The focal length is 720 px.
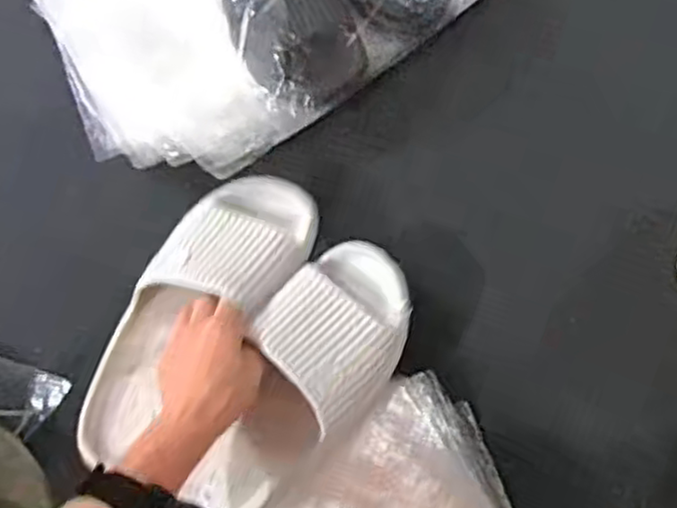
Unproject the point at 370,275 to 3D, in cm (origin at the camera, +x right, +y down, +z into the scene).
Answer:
(2.7, 1.7, 58.1)

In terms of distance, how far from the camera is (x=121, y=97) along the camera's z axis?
0.721 m

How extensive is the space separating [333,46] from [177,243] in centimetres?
25.3

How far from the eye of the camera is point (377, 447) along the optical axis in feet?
1.904

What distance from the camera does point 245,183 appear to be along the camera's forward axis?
2.025 ft

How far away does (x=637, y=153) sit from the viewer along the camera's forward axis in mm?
944

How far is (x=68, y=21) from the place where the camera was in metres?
0.769

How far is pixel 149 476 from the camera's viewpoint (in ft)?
1.461

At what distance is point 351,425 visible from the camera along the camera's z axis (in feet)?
1.832

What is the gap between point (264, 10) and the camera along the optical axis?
0.689 m

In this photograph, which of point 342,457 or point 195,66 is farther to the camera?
point 195,66

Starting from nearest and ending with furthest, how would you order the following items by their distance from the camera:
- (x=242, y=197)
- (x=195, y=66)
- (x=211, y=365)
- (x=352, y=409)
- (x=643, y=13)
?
(x=211, y=365) → (x=352, y=409) → (x=242, y=197) → (x=195, y=66) → (x=643, y=13)

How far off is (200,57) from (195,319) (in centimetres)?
28.4

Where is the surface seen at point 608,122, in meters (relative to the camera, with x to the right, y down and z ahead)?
(0.365, -0.177, 0.948)

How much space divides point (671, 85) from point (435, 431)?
609mm

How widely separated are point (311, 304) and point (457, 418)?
0.161m

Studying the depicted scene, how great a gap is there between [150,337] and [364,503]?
0.730ft

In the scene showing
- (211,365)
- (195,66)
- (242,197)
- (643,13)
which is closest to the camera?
(211,365)

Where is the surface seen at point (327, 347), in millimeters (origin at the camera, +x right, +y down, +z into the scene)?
(-7, 70, 535)

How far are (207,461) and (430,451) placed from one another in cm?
17.6

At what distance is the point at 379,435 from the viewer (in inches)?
22.83

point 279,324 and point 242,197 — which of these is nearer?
point 279,324
